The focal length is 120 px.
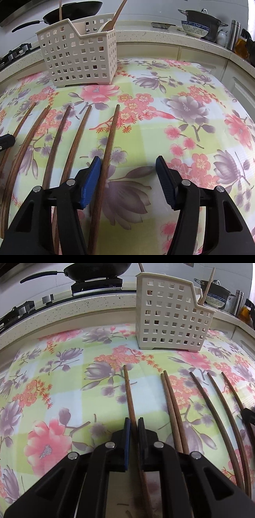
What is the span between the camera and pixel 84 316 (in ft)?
0.852

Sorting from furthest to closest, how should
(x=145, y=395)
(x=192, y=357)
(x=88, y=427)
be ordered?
(x=192, y=357)
(x=145, y=395)
(x=88, y=427)

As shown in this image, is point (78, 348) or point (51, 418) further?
point (78, 348)

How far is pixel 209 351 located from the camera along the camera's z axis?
0.799 ft

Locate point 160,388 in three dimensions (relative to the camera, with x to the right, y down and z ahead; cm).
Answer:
(4.5, -0.3, 16.5)

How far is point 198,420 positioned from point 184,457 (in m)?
0.084

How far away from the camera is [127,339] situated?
0.255m

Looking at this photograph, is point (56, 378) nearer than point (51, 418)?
No

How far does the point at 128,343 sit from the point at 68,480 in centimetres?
25.2

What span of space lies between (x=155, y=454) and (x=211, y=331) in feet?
1.626

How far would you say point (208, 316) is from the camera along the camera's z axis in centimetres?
15.9

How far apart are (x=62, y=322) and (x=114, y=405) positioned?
273 mm

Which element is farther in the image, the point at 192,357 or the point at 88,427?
the point at 192,357

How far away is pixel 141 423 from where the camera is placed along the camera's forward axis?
0.348ft

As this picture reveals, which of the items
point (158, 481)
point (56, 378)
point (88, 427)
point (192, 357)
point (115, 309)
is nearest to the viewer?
point (158, 481)

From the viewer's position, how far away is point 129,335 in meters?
0.267

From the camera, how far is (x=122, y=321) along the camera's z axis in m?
0.312

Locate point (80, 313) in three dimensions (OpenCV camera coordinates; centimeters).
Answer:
(-11.9, -19.1, 23.9)

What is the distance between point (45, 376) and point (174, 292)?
26.4 cm

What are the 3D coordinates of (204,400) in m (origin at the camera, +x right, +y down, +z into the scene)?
(0.112, 0.015, 0.151)

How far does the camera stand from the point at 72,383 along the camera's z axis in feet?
0.567

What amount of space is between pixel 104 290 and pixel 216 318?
495 mm

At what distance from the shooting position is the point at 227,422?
0.407 ft
